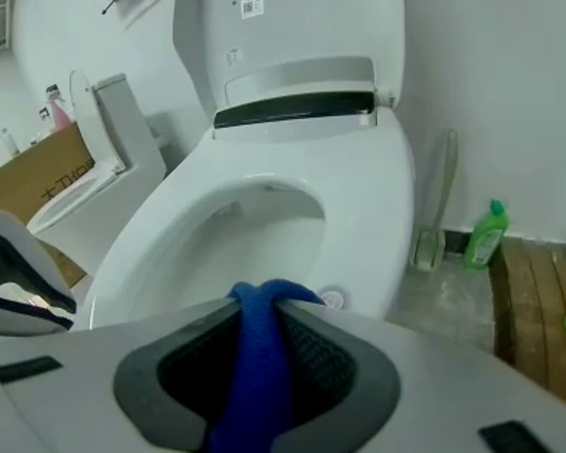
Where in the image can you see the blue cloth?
[251,391]

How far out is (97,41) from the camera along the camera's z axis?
25.43 inches

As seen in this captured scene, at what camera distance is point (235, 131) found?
0.374m

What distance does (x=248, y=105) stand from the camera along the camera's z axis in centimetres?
36.4

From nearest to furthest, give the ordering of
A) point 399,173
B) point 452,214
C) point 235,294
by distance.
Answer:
point 235,294
point 399,173
point 452,214

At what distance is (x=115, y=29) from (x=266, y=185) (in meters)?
1.062

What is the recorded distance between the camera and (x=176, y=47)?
0.326 m

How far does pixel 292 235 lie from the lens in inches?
18.45

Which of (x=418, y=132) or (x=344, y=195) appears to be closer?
(x=344, y=195)

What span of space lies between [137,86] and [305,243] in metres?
1.018

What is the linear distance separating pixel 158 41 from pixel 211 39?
0.429m

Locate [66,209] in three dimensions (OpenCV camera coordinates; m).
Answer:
(-0.712, -0.029, 0.533)

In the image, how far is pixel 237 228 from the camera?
472 mm

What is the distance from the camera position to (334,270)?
0.614ft

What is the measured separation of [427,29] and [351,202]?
0.417 meters

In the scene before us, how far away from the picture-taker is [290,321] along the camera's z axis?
0.302 feet

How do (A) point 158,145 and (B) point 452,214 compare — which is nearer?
(B) point 452,214

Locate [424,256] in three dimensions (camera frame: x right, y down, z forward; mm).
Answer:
(411, 96, 594)
